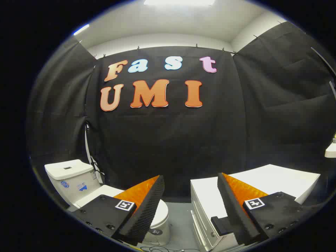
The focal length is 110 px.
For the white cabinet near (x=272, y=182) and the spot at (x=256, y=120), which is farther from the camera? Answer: I'd go with the spot at (x=256, y=120).
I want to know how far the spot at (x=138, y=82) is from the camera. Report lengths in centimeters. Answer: Roughly 111.3 cm.
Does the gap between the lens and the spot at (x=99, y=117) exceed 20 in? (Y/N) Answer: Y
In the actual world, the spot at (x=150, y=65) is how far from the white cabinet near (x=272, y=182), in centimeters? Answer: Just about 150.3 cm.
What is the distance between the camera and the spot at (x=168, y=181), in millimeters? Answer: About 1067 mm.
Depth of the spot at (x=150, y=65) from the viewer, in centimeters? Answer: Somewhere near 112.9 cm.
